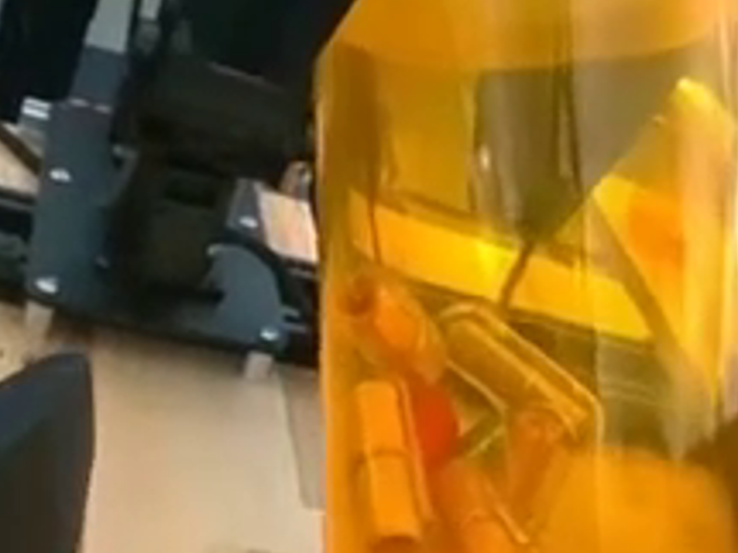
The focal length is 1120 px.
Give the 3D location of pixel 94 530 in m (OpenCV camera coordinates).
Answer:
(-0.104, 0.095, 0.421)

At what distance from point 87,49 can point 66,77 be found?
0.028 m

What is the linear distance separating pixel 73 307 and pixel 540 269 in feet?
1.415

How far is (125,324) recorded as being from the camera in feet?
1.650

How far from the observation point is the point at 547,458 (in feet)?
0.282

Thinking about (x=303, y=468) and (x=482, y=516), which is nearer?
(x=482, y=516)

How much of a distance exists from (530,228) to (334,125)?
20 millimetres

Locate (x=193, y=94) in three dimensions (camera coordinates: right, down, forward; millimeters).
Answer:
(-75, -78, 467)

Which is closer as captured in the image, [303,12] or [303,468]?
[303,12]

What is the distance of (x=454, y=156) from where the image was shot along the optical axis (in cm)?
8.7

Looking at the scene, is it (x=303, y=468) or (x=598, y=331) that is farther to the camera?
(x=303, y=468)

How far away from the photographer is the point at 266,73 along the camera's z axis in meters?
0.093

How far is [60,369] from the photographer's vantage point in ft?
0.328

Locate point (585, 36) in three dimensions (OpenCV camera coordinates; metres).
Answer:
(0.016, -0.018, 0.085)

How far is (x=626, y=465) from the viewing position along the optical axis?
8.6 cm

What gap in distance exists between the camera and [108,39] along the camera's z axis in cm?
87.8

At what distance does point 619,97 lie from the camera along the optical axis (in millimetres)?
85

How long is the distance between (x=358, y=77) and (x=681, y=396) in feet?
0.118

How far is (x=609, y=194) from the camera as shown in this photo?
8.5 cm

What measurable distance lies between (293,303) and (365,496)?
471 millimetres

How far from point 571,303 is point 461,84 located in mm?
19
